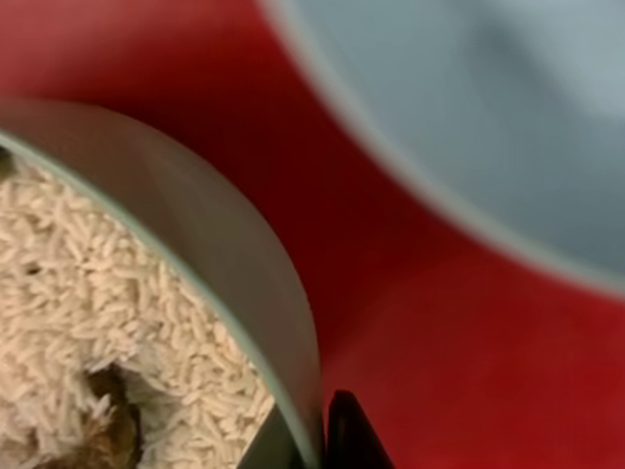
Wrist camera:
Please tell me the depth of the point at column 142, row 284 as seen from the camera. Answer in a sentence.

The camera sees the point at column 142, row 284 at a depth of 10.6 centimeters.

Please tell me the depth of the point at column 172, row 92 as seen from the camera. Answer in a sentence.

The camera sees the point at column 172, row 92 at a depth of 10.5 centimeters.

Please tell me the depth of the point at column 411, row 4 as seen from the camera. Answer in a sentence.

The camera sees the point at column 411, row 4 at a depth of 8.2 centimeters.

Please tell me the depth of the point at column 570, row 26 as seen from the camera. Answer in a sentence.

The camera sees the point at column 570, row 26 at a depth of 8.7 centimeters.

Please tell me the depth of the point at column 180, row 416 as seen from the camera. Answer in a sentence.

The camera sees the point at column 180, row 416 at a depth of 11.3 centimeters.

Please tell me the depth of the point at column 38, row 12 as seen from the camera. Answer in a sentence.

The camera sees the point at column 38, row 12 at a depth of 10.2 centimeters.

